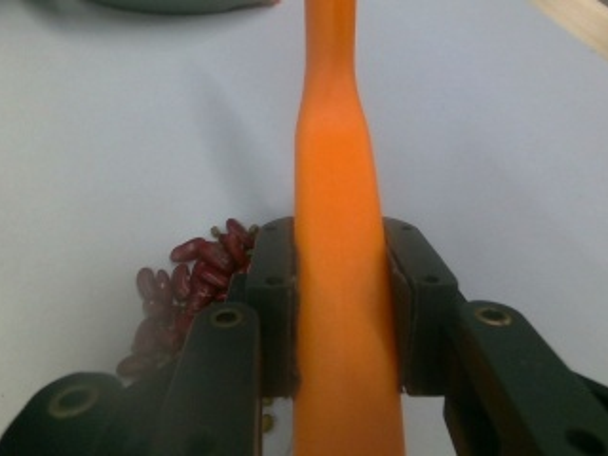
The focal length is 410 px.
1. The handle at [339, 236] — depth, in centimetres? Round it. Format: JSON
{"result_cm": 9}
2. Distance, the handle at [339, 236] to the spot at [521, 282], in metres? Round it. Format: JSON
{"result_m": 0.13}
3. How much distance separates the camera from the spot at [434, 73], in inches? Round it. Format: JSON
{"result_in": 10}
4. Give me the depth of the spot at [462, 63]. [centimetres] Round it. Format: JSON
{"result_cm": 26}
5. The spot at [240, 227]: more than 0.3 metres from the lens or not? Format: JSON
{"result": false}
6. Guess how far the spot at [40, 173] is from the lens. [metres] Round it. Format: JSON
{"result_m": 0.19}
